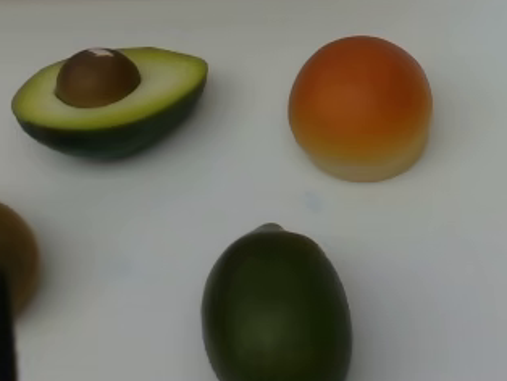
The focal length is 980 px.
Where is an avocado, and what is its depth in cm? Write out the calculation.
Location: (275, 304)
Endpoints: (210, 359), (344, 292)
Size in pixels = √((344 - 210)² + (359 - 292)²) = 150 px
Actual size ≈ 5.5 cm
Distance = focal length · actual size / size in pixels = 980 · 5.5 / 150 = 35.9 cm
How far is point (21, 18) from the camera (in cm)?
54.8
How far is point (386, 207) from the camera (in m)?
0.45
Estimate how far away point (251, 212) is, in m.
0.45
